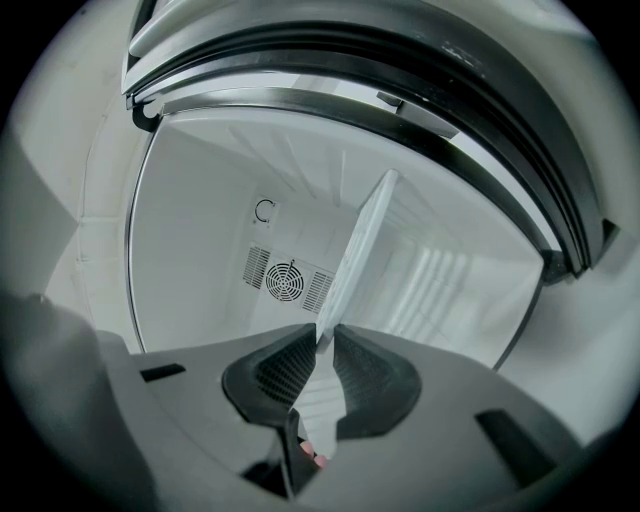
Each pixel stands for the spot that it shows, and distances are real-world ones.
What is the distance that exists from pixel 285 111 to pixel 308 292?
0.952 ft

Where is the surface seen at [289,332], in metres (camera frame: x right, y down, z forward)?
(-0.022, 0.054, 0.092)

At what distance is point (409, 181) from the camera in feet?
0.329

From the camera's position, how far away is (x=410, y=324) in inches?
9.36

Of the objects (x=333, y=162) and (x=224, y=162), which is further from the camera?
(x=224, y=162)

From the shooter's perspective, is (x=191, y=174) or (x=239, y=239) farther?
(x=239, y=239)

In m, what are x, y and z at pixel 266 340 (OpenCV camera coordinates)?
(-0.033, 0.052, 0.077)

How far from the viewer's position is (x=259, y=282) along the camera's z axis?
1.029ft

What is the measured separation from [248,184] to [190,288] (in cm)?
22.3

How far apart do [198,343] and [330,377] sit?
30.0cm

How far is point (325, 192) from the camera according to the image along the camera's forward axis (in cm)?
19.3

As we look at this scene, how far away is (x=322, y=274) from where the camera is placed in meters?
0.299

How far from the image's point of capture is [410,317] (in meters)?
0.245

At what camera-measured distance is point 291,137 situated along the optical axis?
8.5 cm

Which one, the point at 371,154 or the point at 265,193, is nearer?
the point at 371,154

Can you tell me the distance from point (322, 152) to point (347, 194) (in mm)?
78

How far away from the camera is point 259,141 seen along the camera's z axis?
0.101 meters

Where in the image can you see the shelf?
[362, 239]
